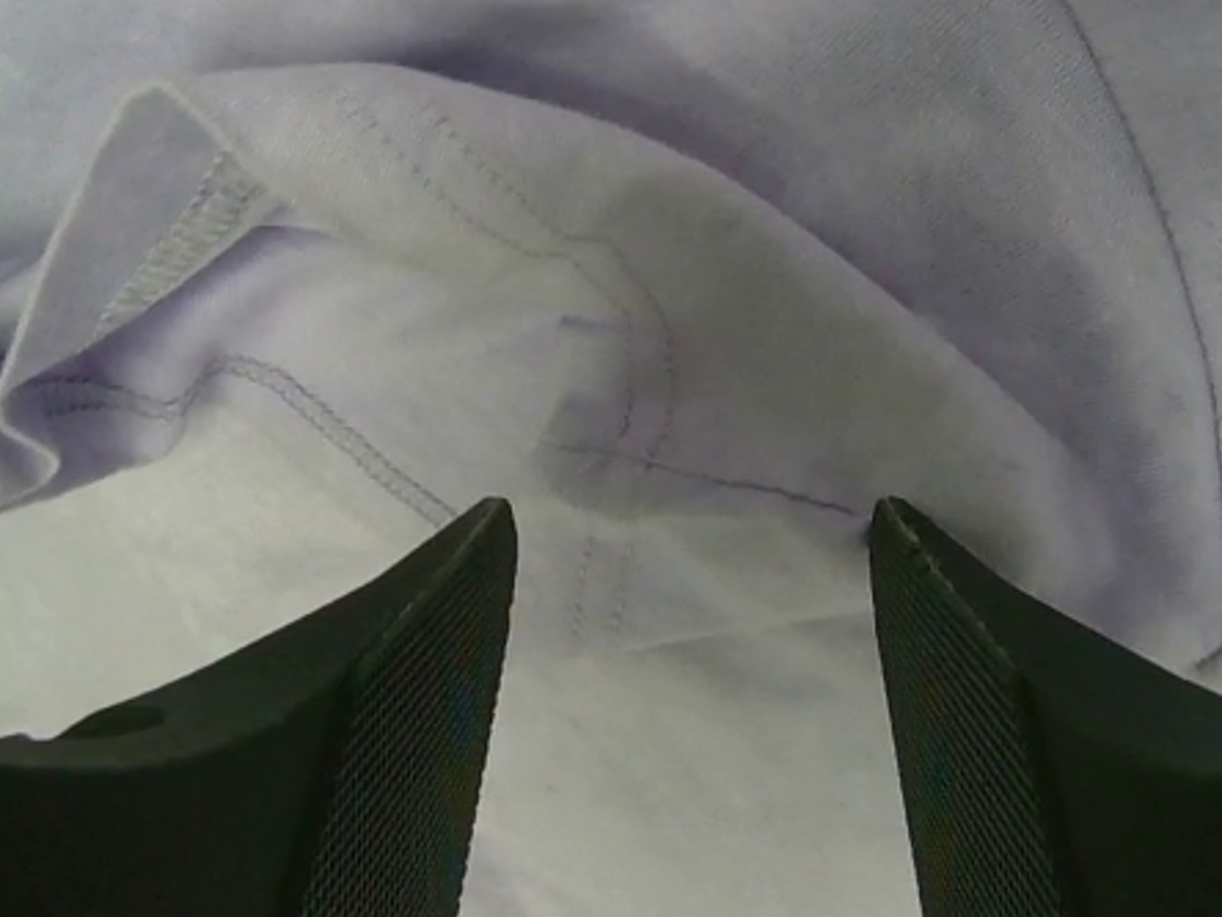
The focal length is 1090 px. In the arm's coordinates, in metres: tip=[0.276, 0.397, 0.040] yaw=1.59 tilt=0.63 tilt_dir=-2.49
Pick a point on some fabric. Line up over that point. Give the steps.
Fabric: pixel (689, 136)
Going straight down, the gripper lands at: (736, 473)
Offset right in the picture ≈ -0.009 m
Offset up in the picture ≈ 0.049 m
Picture right, in the arm's axes = (cos(yaw), sin(yaw)) = (cos(1.59), sin(1.59)) = (-0.019, 1.000)
Picture up, in the arm's axes = (-sin(yaw), cos(yaw)) = (-1.000, -0.019)
Move = offset right × picture right + offset up × picture up = -0.009 × (-0.019, 1.000) + 0.049 × (-1.000, -0.019) = (-0.049, -0.010) m
New position = tip + move = (0.276, 0.397) + (-0.049, -0.010) = (0.227, 0.387) m
Length of the move = √((-0.049)² + (-0.010)²) = 0.050 m
Lined up to begin with (within 0.02 m)? 0.050 ≥ 0.02, so no
